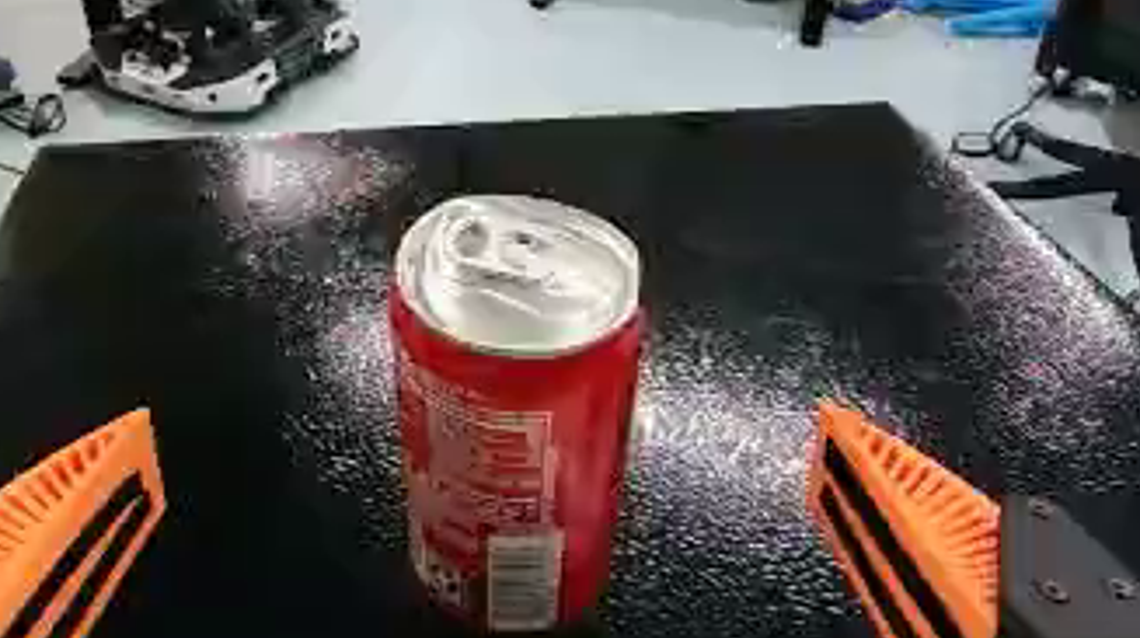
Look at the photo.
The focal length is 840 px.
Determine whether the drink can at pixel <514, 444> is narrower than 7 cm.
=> yes
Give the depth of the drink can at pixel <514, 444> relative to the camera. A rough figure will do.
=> approximately 18 cm
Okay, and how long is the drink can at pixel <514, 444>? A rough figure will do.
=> approximately 11 cm
